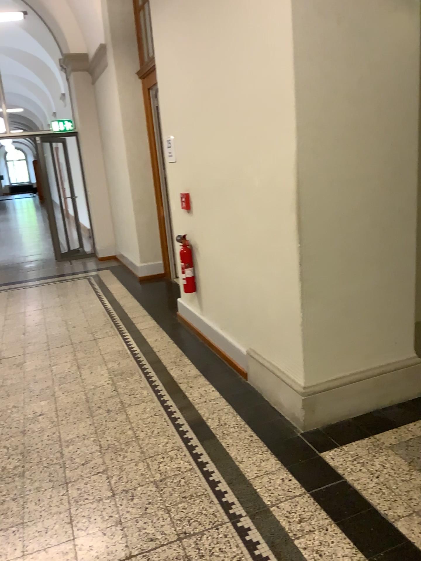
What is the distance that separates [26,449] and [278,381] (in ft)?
4.92

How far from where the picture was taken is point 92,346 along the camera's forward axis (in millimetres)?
4105

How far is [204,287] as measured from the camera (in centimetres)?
384

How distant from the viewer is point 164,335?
4.22 metres

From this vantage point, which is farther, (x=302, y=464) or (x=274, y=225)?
(x=274, y=225)

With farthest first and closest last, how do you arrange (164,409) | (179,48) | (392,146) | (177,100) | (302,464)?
(177,100) > (179,48) > (164,409) > (392,146) > (302,464)

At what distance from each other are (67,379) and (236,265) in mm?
1547

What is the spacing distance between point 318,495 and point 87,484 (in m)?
1.11

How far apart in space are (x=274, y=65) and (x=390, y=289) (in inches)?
54.1

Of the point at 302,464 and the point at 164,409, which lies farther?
the point at 164,409

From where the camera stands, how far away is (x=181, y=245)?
13.2ft

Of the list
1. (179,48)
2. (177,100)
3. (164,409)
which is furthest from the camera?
(177,100)

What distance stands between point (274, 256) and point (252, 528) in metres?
1.36

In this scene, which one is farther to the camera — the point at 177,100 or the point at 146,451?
the point at 177,100

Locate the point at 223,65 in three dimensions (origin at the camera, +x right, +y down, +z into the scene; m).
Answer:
(0.07, -1.29, 2.82)

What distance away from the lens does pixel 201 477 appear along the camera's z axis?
7.41ft

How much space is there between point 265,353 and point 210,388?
0.50 meters

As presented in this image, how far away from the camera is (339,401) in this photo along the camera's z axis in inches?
104

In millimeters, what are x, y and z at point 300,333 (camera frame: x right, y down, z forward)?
(477, 291, 2494)

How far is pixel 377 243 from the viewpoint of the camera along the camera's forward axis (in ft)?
8.43

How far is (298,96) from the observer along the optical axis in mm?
2201

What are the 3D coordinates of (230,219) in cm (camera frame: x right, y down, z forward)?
(13, -40, 313)

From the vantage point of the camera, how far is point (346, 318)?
2.59 m
